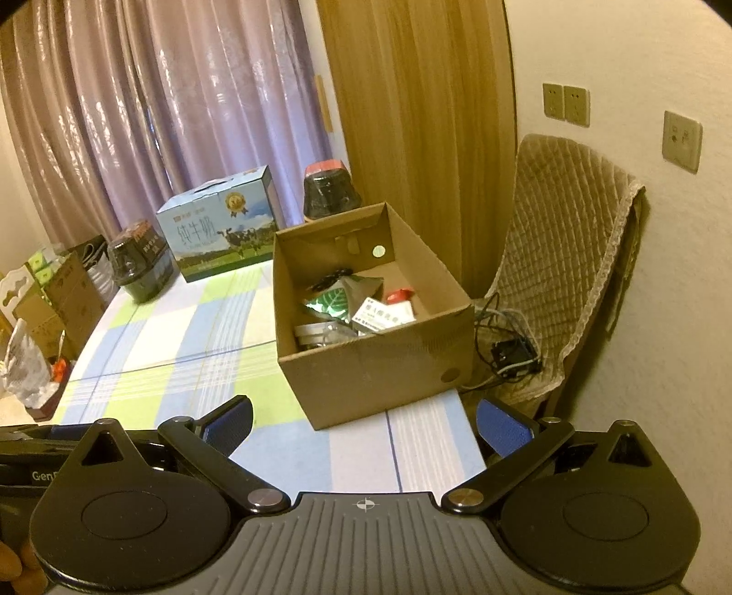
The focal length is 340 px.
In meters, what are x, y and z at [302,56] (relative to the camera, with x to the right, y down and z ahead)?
(-0.279, -1.171, 1.210)

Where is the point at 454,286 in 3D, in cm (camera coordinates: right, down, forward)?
(10.5, -3.4, 38.8)

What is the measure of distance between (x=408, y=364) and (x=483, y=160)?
778 mm

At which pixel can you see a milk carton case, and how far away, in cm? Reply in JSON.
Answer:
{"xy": [219, 238], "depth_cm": 73.0}

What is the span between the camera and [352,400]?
391mm

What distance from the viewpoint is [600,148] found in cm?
53.7

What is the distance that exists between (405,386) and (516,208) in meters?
0.705

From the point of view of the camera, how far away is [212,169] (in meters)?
1.478

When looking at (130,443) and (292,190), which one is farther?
(292,190)

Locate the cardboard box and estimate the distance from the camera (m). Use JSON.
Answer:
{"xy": [375, 371], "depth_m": 0.371}

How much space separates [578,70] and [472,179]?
0.471 m

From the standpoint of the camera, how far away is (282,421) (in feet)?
1.426

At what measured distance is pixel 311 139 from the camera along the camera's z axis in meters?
1.461

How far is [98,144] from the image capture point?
3.954 ft

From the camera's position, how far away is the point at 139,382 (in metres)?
0.539

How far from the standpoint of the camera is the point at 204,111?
1304 millimetres

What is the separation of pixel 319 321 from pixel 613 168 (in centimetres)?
63.0

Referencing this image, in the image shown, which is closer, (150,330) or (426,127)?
(150,330)

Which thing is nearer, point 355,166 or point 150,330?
point 150,330
